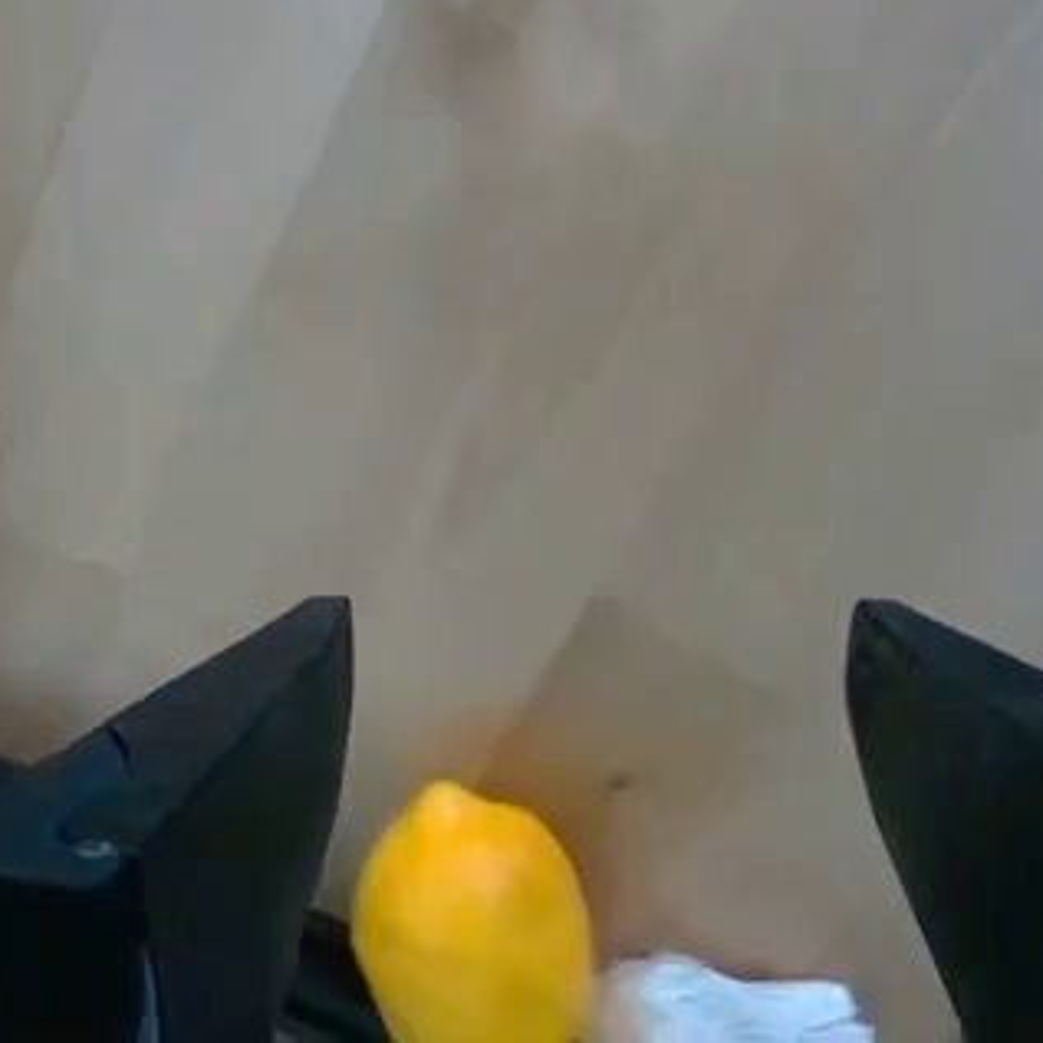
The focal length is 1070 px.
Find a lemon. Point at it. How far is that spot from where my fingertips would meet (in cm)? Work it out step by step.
Where the fingertips would meet: at (568, 648), depth ≈ 11.0 cm
Lemon: at (472, 932), depth ≈ 23.3 cm
Ahead = object depth - fingertip depth = 23.3 - 11.0 = 12.3 cm
Right of the fingertips ≈ -1.0 cm
Down from the fingertips ≈ 8.4 cm
Straight-line distance = √(ahead² + right² + down²) = √(12.3² + (-1.0)² + 8.4²) = 14.9 cm
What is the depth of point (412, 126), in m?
0.213
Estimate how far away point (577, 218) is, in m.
0.217
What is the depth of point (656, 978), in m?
0.274
